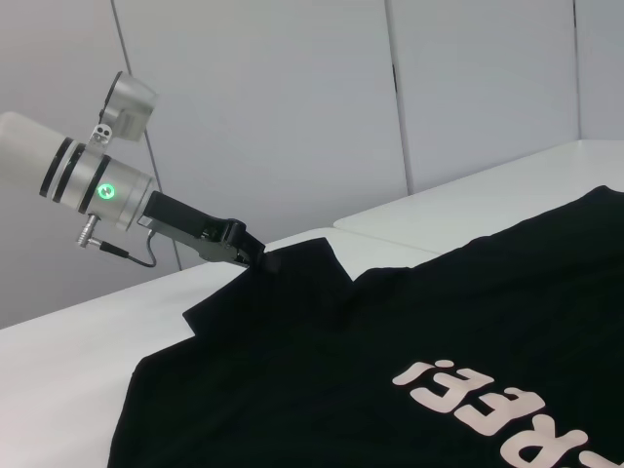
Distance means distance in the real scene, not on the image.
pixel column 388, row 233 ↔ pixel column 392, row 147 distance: 24 cm
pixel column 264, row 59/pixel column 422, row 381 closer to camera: Pixel column 422, row 381
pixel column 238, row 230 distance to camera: 55 cm
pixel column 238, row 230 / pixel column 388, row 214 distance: 39 cm
